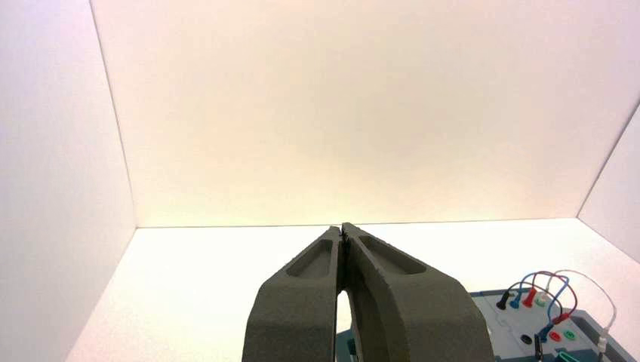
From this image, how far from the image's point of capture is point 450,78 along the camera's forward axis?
2.135 ft

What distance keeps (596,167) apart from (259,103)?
841mm

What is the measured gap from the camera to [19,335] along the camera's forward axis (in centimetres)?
36.3

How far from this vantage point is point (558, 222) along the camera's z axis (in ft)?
2.800

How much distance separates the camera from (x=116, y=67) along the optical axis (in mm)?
557

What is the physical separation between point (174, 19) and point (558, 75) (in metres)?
0.759

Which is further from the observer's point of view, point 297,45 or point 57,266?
point 297,45

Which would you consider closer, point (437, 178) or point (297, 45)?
point (297, 45)

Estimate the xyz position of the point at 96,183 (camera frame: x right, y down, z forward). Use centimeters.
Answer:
(-36.6, 0.0, 53.2)

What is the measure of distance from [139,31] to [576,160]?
98.6 centimetres

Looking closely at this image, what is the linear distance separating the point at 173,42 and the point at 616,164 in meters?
1.019

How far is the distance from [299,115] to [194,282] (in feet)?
1.208

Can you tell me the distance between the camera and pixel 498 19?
0.611 meters

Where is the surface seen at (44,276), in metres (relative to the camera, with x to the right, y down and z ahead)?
(-0.343, 0.116, 0.404)

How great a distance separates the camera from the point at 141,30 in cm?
53.8

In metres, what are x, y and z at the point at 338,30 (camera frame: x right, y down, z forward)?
(0.034, -0.273, 0.580)

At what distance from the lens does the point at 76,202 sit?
47.4cm

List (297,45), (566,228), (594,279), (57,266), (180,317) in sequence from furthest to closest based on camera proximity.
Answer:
(566,228)
(594,279)
(297,45)
(180,317)
(57,266)

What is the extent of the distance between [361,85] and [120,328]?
582 mm

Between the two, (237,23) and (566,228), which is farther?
(566,228)

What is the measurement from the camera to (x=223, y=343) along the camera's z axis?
491mm

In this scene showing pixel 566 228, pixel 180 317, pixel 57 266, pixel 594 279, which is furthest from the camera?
pixel 566 228

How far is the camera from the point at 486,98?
68.2 cm
